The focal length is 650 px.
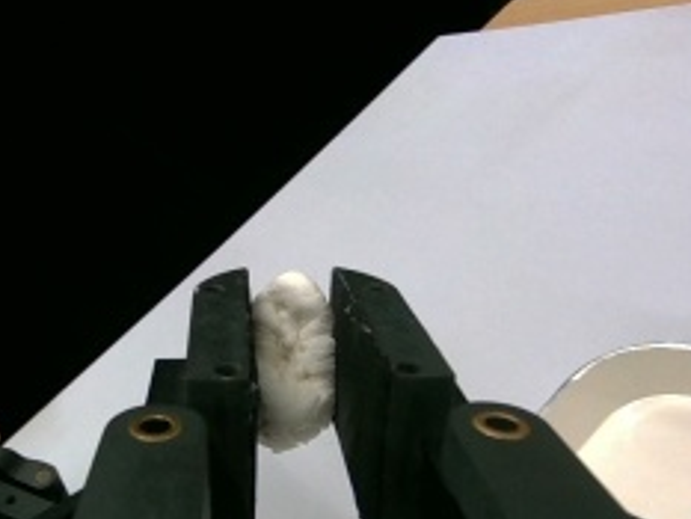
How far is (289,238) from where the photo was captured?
0.453 metres

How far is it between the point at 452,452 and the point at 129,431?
0.115ft

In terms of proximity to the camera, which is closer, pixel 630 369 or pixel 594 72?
pixel 630 369

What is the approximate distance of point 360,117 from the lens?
0.544m

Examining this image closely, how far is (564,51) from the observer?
1.437 ft

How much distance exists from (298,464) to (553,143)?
0.217 meters

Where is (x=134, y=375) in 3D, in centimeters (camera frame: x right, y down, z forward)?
(-14.3, 7.9, 42.2)

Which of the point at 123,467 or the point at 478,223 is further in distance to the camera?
the point at 478,223

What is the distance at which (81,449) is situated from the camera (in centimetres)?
38.9

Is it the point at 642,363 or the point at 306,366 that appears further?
the point at 642,363

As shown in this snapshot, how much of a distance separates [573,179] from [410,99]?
0.206m

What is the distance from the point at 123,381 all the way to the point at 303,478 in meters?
0.198

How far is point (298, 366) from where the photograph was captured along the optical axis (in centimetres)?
9.9

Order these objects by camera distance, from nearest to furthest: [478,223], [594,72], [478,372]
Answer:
1. [478,372]
2. [478,223]
3. [594,72]

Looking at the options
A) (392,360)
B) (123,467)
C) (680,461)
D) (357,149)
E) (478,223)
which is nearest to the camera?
(123,467)

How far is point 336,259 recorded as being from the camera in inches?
15.75

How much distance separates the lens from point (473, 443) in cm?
7.0

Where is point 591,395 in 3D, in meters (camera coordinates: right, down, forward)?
(0.080, 0.046, 0.228)

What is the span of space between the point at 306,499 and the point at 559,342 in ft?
0.395

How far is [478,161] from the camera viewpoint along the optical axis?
0.398 m

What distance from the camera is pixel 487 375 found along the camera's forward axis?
274 mm

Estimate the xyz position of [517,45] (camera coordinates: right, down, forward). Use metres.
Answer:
(0.117, -0.149, 0.483)

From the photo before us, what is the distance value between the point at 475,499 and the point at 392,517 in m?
0.022
